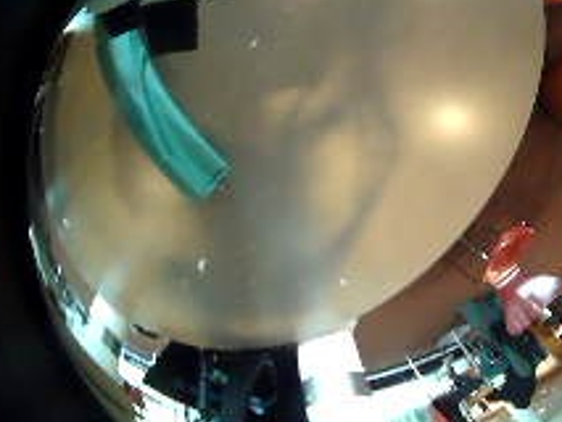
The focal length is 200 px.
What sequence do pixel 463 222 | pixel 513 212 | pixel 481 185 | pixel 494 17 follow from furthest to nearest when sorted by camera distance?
pixel 513 212, pixel 463 222, pixel 481 185, pixel 494 17

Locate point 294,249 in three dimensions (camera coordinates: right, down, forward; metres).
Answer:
(0.010, 0.033, 0.181)

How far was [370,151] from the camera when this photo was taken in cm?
13.0

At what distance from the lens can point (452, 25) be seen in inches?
2.64

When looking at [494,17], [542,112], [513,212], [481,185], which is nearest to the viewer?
[494,17]

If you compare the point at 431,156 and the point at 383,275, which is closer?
the point at 431,156

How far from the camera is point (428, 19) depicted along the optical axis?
7.2 cm

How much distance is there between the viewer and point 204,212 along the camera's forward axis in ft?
0.566

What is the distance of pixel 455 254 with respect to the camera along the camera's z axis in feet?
3.607

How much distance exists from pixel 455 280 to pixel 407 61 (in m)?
1.964

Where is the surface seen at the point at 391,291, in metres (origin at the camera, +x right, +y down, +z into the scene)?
(0.122, 0.103, 0.208)

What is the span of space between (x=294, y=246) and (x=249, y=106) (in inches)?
4.53

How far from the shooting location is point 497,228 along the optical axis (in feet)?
3.059

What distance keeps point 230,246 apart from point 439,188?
19.5 centimetres

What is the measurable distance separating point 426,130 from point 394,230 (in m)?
0.097

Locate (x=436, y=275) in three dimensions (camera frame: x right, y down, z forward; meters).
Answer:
(1.158, 0.584, 1.219)

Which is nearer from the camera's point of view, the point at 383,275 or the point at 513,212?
the point at 383,275

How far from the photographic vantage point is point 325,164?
5.50 inches

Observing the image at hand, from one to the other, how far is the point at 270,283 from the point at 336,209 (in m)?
0.104

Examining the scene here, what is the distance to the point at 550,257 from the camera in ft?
3.346

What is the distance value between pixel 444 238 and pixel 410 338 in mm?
2426

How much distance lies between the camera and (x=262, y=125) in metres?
0.133
